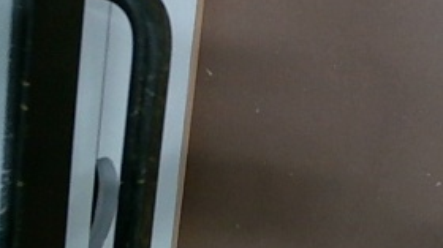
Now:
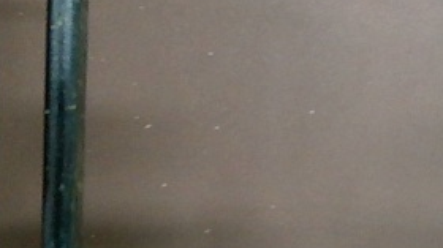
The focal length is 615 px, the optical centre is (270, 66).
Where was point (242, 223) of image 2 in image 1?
out of view
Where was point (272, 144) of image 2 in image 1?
out of view
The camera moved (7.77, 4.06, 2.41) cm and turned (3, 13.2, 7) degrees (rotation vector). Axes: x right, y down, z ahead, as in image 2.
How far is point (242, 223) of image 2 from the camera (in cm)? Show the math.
In image 1: out of view, so can't triangulate
Depth ≈ 29.8 cm
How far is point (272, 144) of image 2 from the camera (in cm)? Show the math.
In image 1: out of view, so can't triangulate
Depth ≈ 29.6 cm
